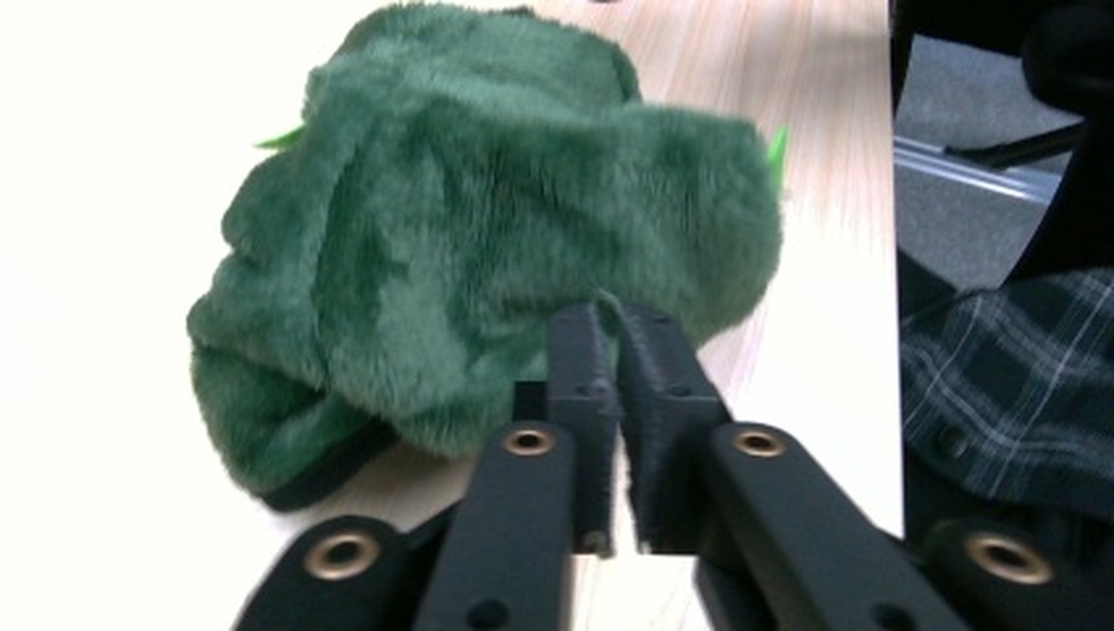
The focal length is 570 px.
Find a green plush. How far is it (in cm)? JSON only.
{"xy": [482, 190], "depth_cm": 13.5}
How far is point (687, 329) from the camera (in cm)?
14.6
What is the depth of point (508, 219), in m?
0.14
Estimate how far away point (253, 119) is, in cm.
24.0
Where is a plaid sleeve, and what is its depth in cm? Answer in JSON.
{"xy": [1007, 350], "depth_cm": 28.9}
